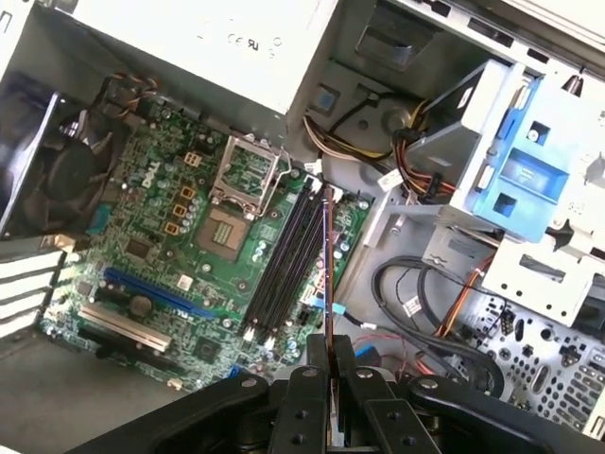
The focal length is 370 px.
Edge to edge, the pale blue cage spans 4 cm.
Tip to tip, the pale blue cage measures about 8 cm.
The pale blue cage appears at a camera distance of 21 cm.
